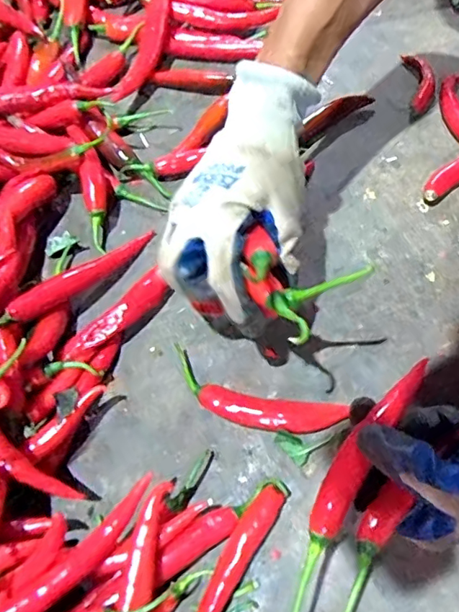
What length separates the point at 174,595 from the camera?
1.111 ft

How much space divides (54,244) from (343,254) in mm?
250

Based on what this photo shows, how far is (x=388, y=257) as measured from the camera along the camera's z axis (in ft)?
1.36

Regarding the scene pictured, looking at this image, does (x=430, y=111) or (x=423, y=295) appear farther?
(x=430, y=111)

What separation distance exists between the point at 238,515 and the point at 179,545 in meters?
0.04

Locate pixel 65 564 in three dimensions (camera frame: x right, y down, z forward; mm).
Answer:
(-90, 146, 314)

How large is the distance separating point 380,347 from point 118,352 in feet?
0.67

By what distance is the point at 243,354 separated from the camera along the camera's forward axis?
401 millimetres

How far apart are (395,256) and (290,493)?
206 millimetres

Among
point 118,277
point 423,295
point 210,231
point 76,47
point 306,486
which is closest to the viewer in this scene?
point 210,231

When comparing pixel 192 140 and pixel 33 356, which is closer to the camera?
pixel 33 356

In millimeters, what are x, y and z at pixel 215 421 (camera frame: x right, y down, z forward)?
(-8, 83, 382)

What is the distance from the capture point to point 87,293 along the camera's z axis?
436 mm

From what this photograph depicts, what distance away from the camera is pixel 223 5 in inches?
20.80

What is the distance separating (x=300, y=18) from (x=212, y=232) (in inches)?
5.80

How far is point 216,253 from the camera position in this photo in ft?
1.00

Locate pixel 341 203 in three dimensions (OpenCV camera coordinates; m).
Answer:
(0.101, -0.093, 0.442)

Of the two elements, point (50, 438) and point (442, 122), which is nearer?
point (50, 438)

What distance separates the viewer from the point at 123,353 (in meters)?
0.41

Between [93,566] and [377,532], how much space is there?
0.17 metres

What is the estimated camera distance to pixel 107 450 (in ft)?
1.28

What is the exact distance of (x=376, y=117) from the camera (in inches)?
18.64

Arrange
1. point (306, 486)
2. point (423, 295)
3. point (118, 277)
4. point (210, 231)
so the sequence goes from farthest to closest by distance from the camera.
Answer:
1. point (118, 277)
2. point (423, 295)
3. point (306, 486)
4. point (210, 231)
